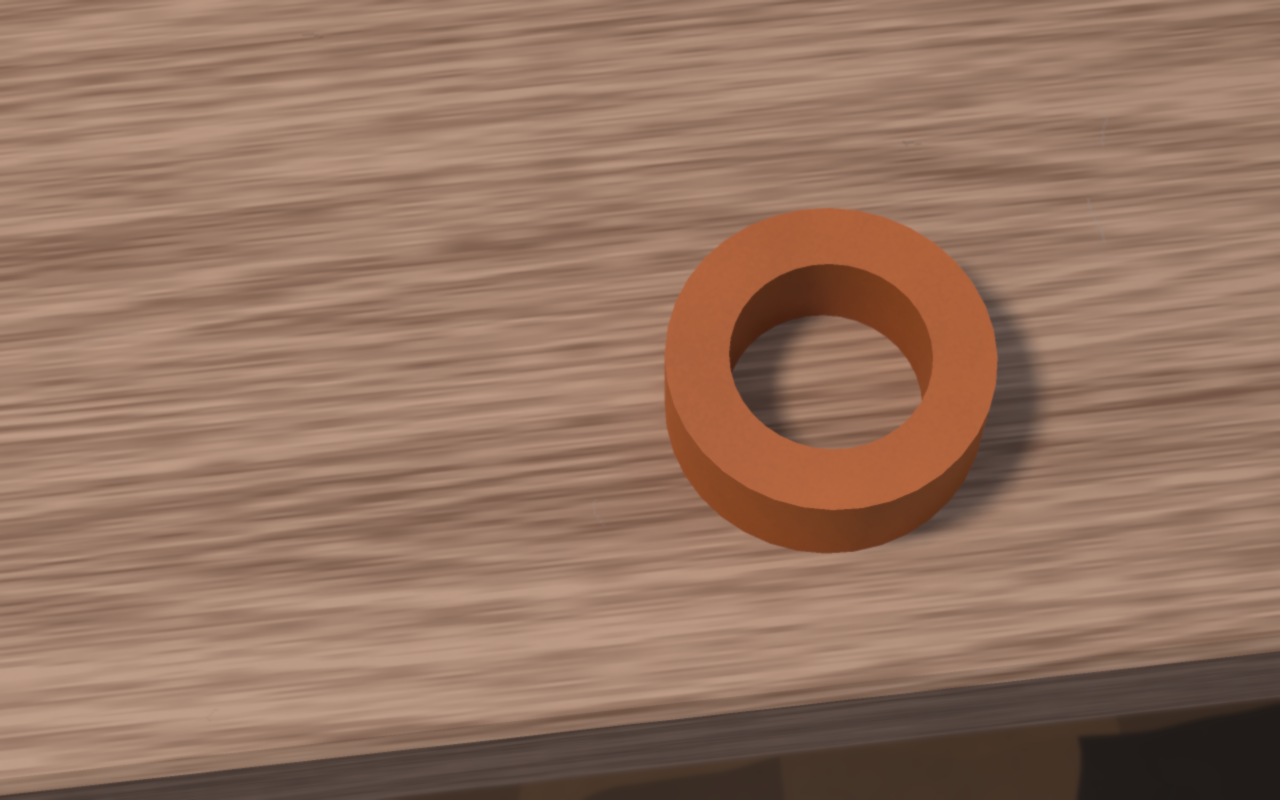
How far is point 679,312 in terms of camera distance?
0.43 metres

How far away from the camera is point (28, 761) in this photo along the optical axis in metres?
0.42

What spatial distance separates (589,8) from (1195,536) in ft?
0.46

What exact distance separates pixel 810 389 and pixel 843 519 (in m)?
0.03

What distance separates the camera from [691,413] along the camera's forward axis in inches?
16.60

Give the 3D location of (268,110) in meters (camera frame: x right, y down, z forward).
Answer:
(-0.064, -0.050, 0.466)

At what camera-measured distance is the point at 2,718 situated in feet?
1.39

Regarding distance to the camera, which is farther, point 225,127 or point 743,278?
point 225,127

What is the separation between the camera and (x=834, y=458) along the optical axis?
41.8 centimetres

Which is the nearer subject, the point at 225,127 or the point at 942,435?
the point at 942,435

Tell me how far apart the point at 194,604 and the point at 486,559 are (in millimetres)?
47

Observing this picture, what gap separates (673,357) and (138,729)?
0.10 metres

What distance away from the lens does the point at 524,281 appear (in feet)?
1.48

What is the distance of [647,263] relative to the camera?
0.45 meters

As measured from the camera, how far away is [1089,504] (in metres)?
0.44

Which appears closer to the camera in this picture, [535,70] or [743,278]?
[743,278]

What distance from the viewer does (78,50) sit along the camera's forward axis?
47.1 cm

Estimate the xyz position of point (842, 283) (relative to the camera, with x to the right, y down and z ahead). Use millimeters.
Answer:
(33, -19, 438)

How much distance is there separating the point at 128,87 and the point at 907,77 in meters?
0.13

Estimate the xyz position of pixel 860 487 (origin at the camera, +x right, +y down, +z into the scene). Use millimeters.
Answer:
(34, 13, 416)
